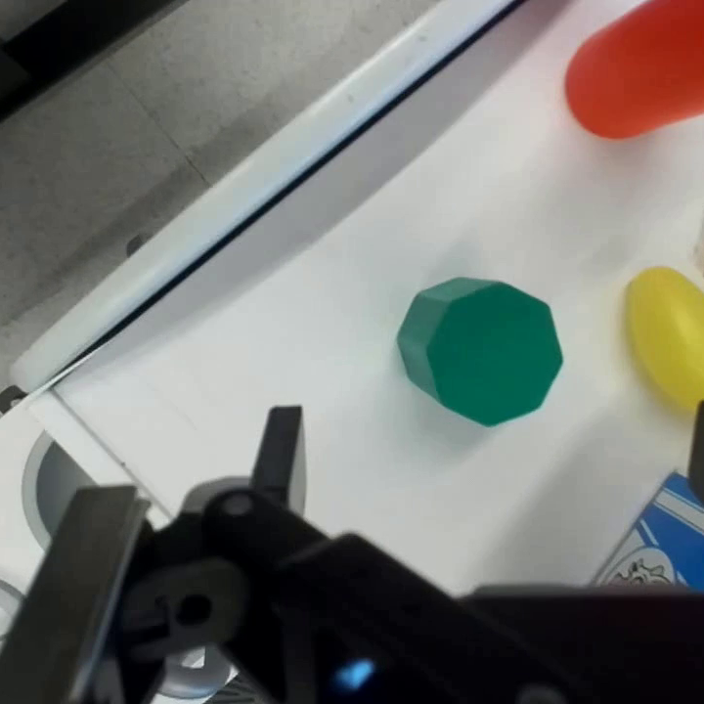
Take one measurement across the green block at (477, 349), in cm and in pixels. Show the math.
Physical span ≈ 3.8 cm
Edge pixels: (449, 407), (510, 286)
Span in pixels = √((510 - 449)² + (407 - 286)²) = 136 px
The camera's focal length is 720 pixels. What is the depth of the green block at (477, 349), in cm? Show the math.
Depth = focal length · physical span / span in pixels = 720 · 3.8 / 136 = 20.1 cm
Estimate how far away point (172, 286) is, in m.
0.220
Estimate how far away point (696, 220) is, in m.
0.244
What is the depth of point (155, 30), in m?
0.996
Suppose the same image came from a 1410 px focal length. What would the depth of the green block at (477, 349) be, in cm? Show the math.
Depth = focal length · physical span / span in pixels = 1410 · 3.8 / 136 = 39.4 cm
